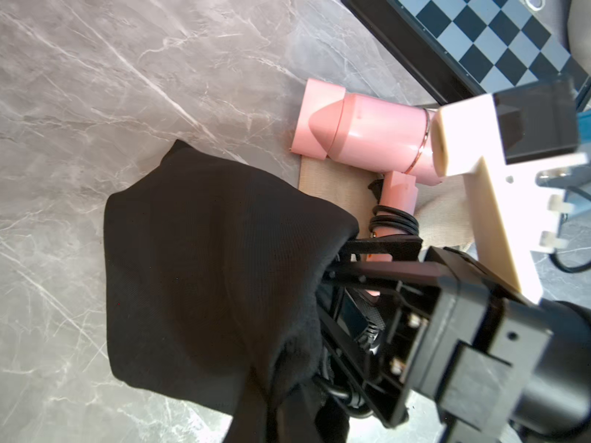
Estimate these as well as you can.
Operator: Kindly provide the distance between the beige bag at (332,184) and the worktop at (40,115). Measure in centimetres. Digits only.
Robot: 30.7
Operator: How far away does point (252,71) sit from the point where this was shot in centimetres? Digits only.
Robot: 28.4
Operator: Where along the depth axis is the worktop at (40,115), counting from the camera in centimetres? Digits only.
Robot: 22.1
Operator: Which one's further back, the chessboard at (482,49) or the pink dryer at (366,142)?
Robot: chessboard
